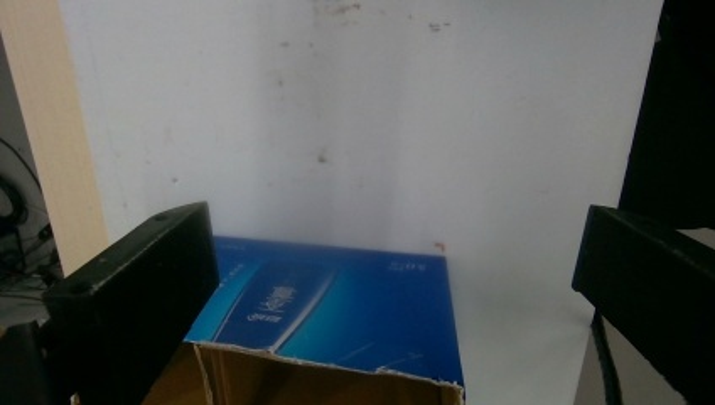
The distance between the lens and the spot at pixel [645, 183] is 0.40 m.
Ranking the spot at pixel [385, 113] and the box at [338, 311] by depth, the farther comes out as the spot at pixel [385, 113].
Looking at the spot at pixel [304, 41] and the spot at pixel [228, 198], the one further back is the spot at pixel [228, 198].
